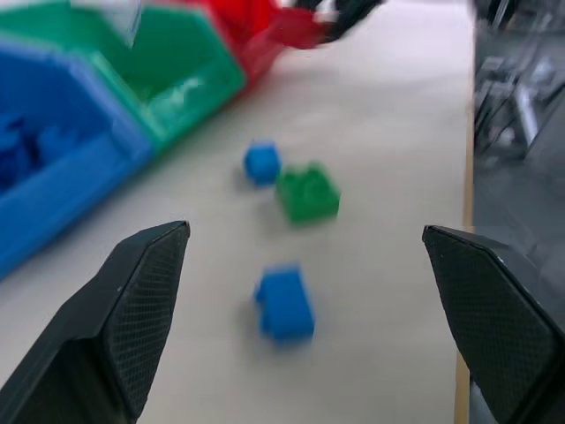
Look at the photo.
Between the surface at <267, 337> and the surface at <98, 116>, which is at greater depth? The surface at <98, 116>.
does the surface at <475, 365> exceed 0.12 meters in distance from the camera No.
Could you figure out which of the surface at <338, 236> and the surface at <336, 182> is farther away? The surface at <336, 182>.
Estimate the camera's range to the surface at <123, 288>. 0.063 meters.
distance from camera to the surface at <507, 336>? 0.066 meters.
